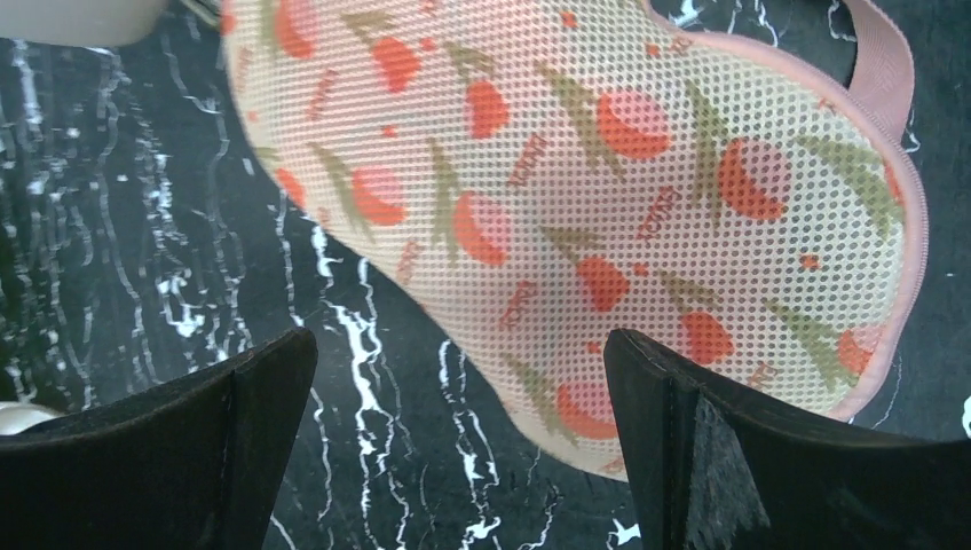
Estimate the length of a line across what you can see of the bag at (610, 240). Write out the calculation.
True span ≈ 21.1 cm
Edge pixels: (340, 240), (926, 240)
Span in pixels = 926 - 340 = 586 px
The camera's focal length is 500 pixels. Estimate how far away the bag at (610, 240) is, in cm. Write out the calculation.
Depth = focal length · true span / span in pixels = 500 · 21.1 / 586 = 18.0 cm
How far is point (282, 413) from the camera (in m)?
0.123
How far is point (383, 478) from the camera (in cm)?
29.3
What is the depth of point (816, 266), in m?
0.162
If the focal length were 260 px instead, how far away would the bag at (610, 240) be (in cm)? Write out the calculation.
Depth = focal length · true span / span in pixels = 260 · 21.1 / 586 = 9.4 cm
